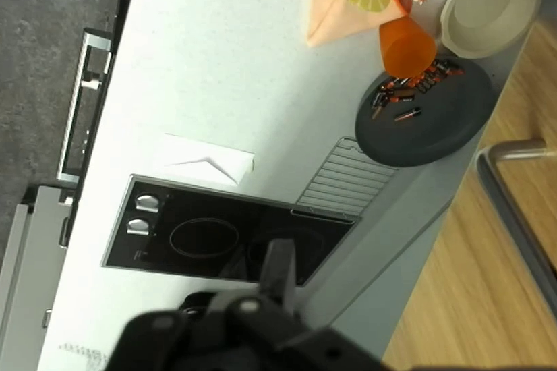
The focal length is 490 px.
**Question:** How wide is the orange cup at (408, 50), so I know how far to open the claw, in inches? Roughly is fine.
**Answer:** 3 in, roughly.

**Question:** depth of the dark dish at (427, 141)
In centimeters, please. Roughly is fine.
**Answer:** Close to 97 cm.

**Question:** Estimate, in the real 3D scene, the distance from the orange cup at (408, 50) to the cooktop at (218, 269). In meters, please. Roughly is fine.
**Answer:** 0.73 m or so.

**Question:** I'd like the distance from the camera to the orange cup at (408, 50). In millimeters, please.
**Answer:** The camera is 730 mm from the orange cup at (408, 50).

